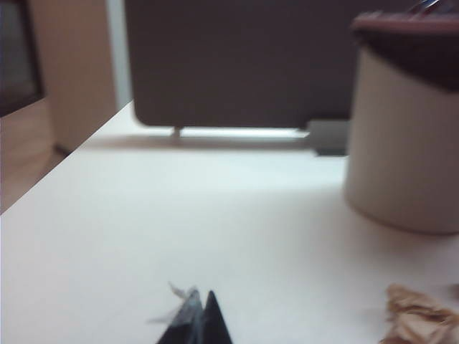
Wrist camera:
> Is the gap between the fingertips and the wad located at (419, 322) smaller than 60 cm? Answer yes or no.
Yes.
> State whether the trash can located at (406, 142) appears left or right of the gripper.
Right.
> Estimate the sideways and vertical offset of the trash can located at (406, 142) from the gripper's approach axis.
Right: 21.7 cm; down: 8.4 cm.
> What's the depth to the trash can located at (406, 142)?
~40.5 cm.
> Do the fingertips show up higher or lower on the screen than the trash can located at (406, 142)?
Lower.
